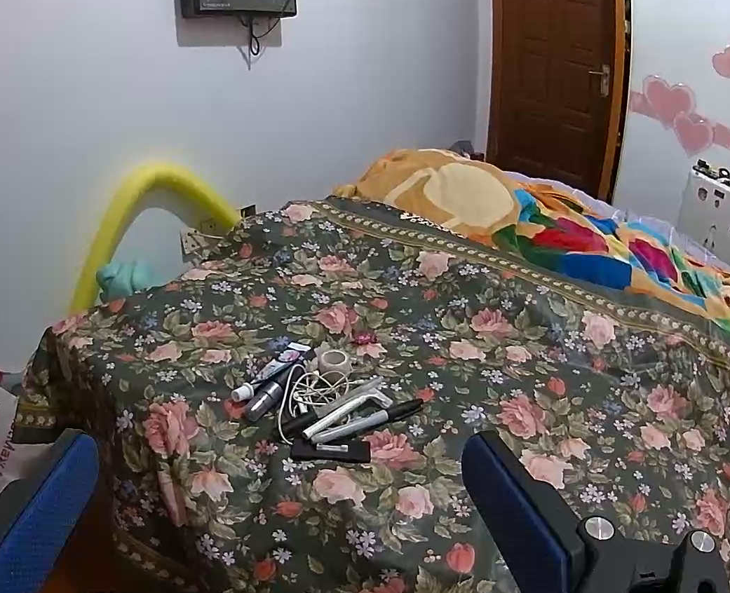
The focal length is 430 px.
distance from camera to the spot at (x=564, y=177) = 261 cm
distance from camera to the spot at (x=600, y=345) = 53 cm
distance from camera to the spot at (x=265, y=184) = 149 cm
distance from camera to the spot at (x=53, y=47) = 72 cm
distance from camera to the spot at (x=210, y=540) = 32 cm
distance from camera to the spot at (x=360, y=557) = 31 cm
